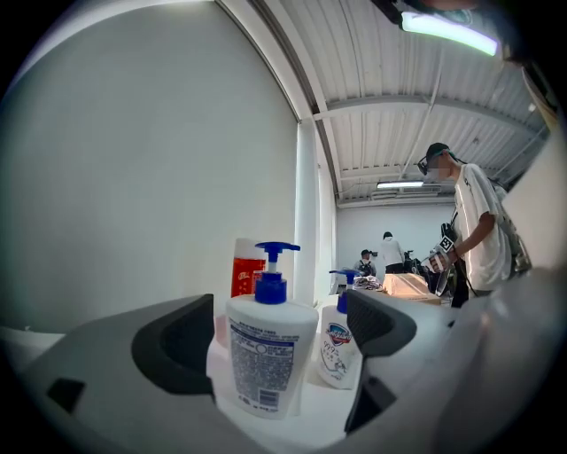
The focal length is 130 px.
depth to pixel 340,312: 14cm
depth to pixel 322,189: 218cm
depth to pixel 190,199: 32cm
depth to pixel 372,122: 156cm
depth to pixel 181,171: 29cm
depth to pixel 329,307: 16cm
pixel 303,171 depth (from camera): 123cm
